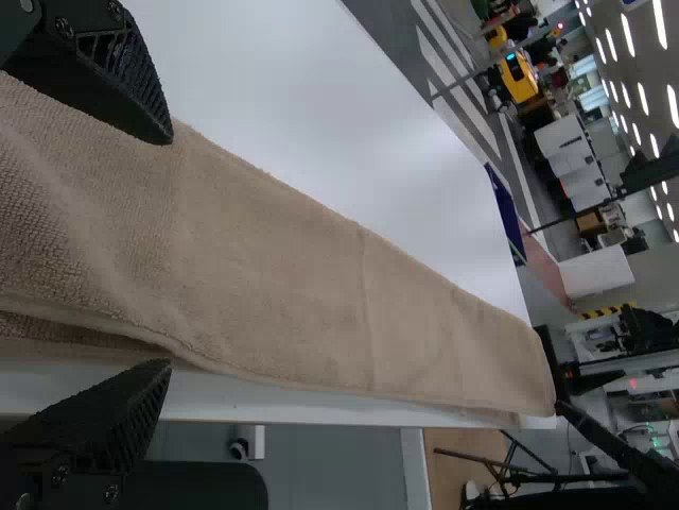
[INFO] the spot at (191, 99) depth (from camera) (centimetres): 32.5
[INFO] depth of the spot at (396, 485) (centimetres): 160.8
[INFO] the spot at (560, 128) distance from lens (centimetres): 737.3
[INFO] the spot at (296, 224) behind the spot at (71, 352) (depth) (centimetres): 15.4
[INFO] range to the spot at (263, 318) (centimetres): 29.0
